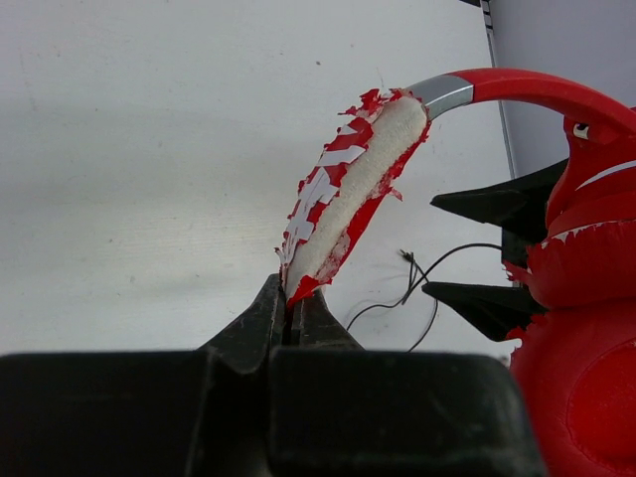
Q: Given 5 centimeters, is the thin headband near column 348, row 194 nearer the camera than that?
A: No
Q: Given 20 centimeters, is the earcups near column 586, row 328 nearer the camera than that?
A: Yes
Q: Given 30 centimeters, is the spot at column 620, row 409 nearer the camera than that?
A: Yes
Q: Given 110 centimeters, is the spot at column 451, row 179 nearer the camera than that?
A: Yes
Q: Given 30 centimeters, is the spot at column 72, row 66 nearer the camera than that?
A: No
Q: Given 30 centimeters, is the spot at column 217, row 32 nearer the camera than that?
A: No
Q: The spot at column 491, row 262 vs the spot at column 581, row 411: how much deeper into the scene is the first?
A: 51.5 centimeters
